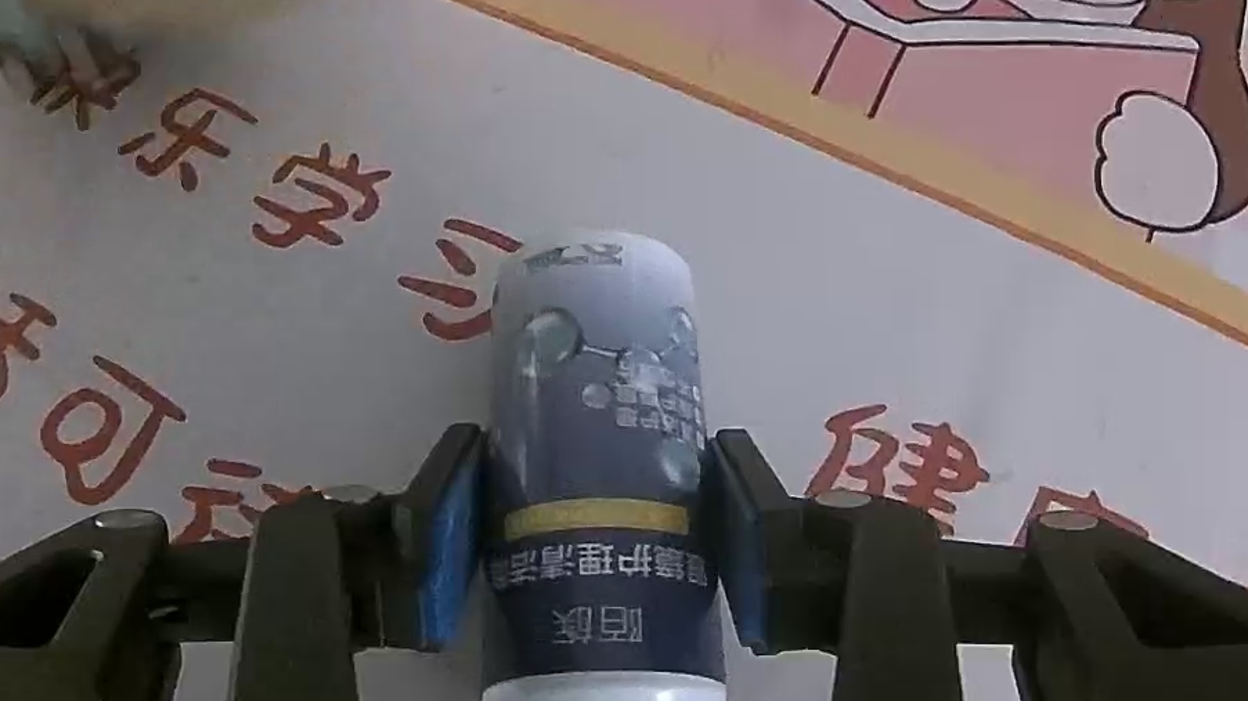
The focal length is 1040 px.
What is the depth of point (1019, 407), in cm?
17.4
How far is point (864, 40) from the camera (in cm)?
23.3
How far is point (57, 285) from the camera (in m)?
0.188
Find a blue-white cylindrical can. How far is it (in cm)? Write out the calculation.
Position in the image: (602, 477)
Opposite edges: (484, 485), (702, 485)
Size in pixels = 702 - 484 = 218 px
Physical size ≈ 2.6 cm
Distance = focal length × physical size / size in pixels = 1040 × 2.6 / 218 = 12.4 cm
